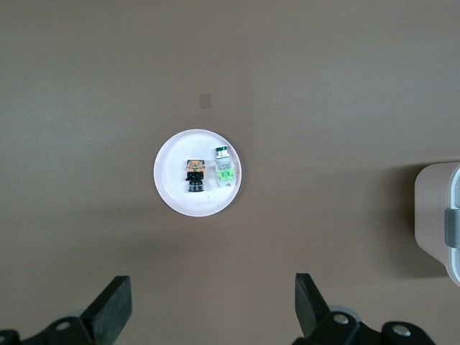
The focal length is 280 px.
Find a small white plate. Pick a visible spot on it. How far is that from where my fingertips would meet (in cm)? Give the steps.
Where the fingertips would meet: at (214, 280), depth: about 16.4 cm
Small white plate: at (176, 192), depth: about 60.4 cm
Forward = object depth - fingertip depth = 60.4 - 16.4 = 44.0 cm
Right of the fingertips: about -11.0 cm
Down from the fingertips: about -2.6 cm
Distance = sqrt(forward^2 + right^2 + down^2) = sqrt(44.0^2 + (-11.0)^2 + (-2.6)^2) = 45.4 cm
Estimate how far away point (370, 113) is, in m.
0.583
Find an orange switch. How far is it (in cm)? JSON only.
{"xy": [194, 175], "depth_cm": 57.9}
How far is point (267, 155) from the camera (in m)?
0.594
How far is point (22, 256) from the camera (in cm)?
62.1
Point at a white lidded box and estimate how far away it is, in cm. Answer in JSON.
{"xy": [438, 222], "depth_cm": 49.9}
